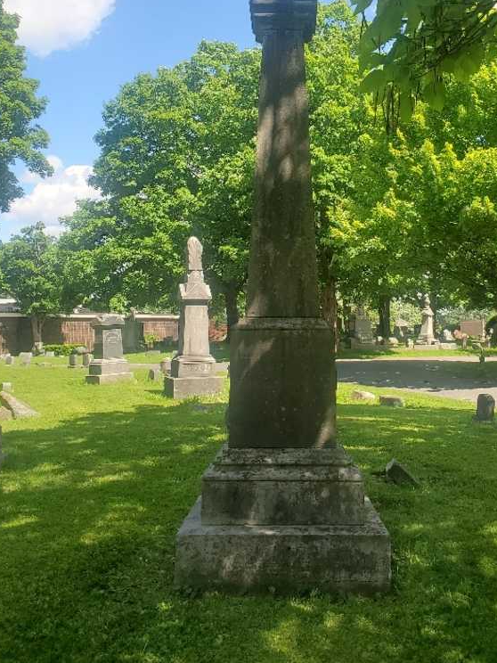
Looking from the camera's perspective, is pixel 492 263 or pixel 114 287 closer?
pixel 492 263

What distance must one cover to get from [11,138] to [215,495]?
20.9 meters

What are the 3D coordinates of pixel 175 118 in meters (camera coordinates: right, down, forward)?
(-3.49, -10.22, 25.81)

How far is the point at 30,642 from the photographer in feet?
11.0

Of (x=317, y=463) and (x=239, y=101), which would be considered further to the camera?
(x=239, y=101)

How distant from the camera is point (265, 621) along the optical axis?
11.5 ft

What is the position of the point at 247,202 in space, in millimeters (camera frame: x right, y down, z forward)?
(-50, -5603, 23515)

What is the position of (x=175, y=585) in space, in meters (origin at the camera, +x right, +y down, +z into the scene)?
(-0.47, 1.67, 3.89)

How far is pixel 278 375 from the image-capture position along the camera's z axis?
4.22 metres

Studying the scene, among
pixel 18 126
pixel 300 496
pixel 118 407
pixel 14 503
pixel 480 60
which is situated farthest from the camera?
pixel 18 126

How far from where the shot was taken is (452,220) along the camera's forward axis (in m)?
15.9

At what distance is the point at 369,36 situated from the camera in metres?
2.86

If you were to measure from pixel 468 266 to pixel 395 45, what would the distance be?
15965 mm

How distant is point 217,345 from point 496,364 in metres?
20.8

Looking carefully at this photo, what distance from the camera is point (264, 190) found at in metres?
4.41

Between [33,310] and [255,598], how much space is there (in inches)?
1448

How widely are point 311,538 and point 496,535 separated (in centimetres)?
171

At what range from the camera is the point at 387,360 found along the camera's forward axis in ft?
87.0

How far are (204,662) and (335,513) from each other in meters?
1.28

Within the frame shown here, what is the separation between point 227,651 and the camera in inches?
128

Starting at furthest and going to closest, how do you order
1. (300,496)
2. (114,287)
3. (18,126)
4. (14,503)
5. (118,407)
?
(114,287) > (18,126) > (118,407) > (14,503) > (300,496)

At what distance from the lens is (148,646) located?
3.29 meters

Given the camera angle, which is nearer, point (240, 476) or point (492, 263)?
point (240, 476)
